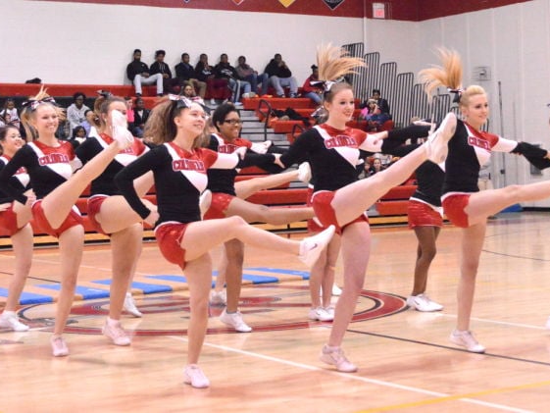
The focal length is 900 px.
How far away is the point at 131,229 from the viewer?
7081mm

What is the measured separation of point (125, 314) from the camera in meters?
8.46

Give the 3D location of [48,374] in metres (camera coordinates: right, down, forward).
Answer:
(-1.50, 1.11, 5.96)

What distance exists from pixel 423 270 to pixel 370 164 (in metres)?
11.1

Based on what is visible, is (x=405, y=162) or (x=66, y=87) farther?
(x=66, y=87)

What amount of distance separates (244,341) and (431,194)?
102 inches

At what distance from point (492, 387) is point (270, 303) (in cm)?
395

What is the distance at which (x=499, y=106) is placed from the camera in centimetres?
2447

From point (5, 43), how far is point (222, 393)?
17724 mm

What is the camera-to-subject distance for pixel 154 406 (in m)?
5.01

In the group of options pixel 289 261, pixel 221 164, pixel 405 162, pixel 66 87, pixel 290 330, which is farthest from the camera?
pixel 66 87

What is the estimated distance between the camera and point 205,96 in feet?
73.0

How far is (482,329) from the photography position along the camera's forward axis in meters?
7.25

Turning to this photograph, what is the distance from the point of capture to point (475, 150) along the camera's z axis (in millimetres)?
6456

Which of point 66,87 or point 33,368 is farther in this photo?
point 66,87

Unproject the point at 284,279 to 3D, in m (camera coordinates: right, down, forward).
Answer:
(0.12, 0.85, 10.64)

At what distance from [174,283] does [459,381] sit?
537 centimetres

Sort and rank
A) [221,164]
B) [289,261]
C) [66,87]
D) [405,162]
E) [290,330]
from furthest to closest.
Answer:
[66,87], [289,261], [290,330], [221,164], [405,162]

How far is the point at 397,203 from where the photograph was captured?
2020cm

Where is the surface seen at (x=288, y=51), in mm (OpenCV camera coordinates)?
(380, -4291, 25018)

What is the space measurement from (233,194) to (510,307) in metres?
2.79

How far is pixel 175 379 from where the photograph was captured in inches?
226

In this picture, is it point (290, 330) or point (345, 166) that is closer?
point (345, 166)
